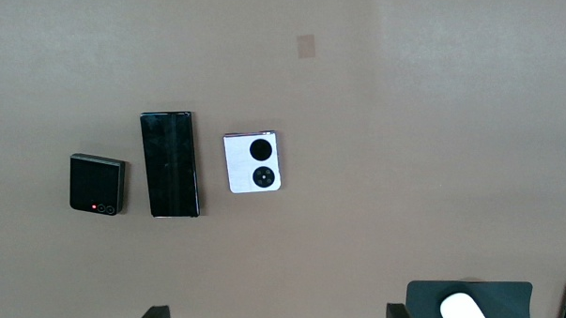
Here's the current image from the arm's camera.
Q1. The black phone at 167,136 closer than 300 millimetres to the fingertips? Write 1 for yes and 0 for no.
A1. 0

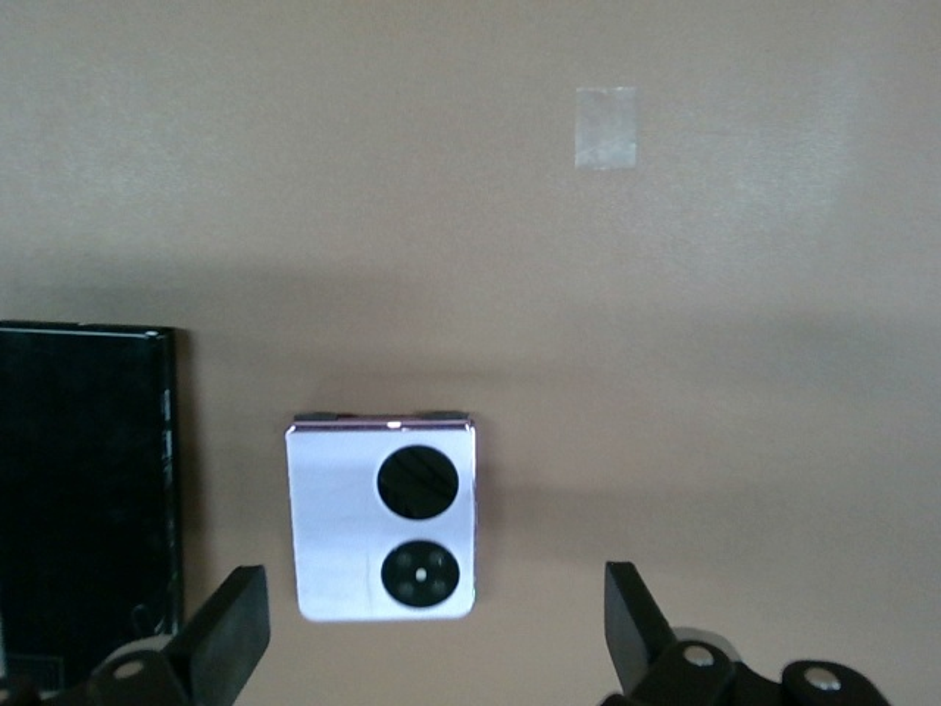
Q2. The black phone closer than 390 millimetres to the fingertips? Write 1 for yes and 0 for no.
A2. 1

